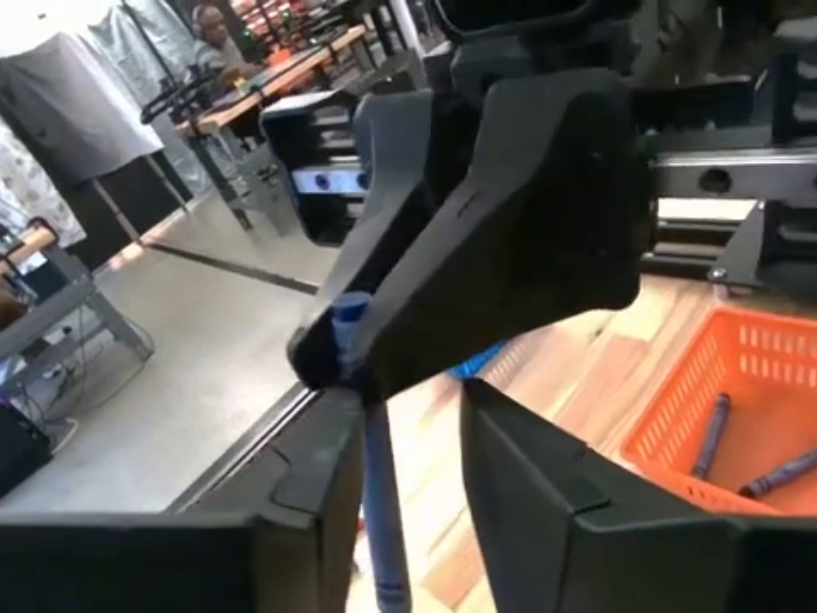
How far to the side of the end effector does the orange basket seen at [807, 373] lie, in centimeters? Answer in a sentence. My estimate is 29.8 cm right.
gripper pushed 36 cm where it points... still short of the orange basket seen at [807, 373]? Answer yes or no. No
Please report the up or down distance, in the wrist camera image, between the gripper's pointing line and the blue crayon seen at [802, 462]. [centimeters] Tell me briefly. 15.3 cm down in the wrist view.
In the approach direction, what's the distance between the fingertips and the blue crayon seen at [802, 462], in centimeters? Answer in a sentence. That'd be 19.7 cm.
I'm aiming for the blue crayon seen at [802, 462]: left or right from here? Answer in a sentence. That's right.
